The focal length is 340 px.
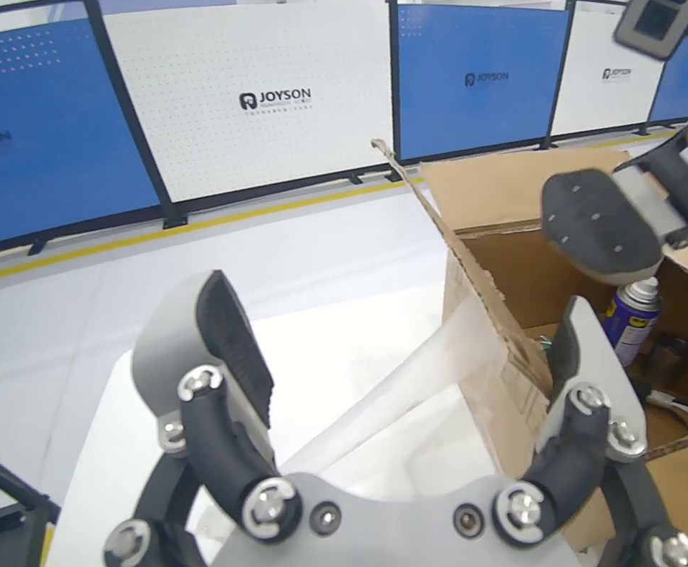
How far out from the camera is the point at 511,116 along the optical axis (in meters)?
2.474

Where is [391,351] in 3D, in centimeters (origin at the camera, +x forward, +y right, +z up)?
(41.9, 5.9, -8.4)

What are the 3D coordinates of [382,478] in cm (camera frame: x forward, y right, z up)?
(30.4, 3.4, -17.6)

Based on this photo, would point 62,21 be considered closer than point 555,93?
Yes

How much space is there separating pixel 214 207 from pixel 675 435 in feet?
7.837

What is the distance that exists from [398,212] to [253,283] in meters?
0.957

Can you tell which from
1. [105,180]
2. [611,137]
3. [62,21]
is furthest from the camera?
[611,137]

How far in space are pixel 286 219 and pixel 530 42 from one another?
2.103 metres

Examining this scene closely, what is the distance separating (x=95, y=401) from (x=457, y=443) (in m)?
1.304

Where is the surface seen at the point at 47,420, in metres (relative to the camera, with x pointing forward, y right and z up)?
(1.166, -0.941, -0.435)

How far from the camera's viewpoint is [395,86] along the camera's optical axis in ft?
7.023

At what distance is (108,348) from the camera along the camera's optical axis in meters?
1.400

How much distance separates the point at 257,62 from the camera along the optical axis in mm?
1880

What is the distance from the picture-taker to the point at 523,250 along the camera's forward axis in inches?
14.38

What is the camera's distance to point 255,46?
183.3cm

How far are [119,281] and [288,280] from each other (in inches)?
32.37

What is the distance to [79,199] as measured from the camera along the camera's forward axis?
6.492ft

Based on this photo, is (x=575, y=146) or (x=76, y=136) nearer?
(x=76, y=136)

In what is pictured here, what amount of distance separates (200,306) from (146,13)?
2178 millimetres

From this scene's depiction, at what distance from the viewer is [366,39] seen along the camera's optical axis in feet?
6.378

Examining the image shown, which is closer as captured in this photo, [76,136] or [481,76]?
[76,136]

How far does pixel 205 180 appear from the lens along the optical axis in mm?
2164

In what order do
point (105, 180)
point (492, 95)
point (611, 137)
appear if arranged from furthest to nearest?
point (611, 137)
point (492, 95)
point (105, 180)
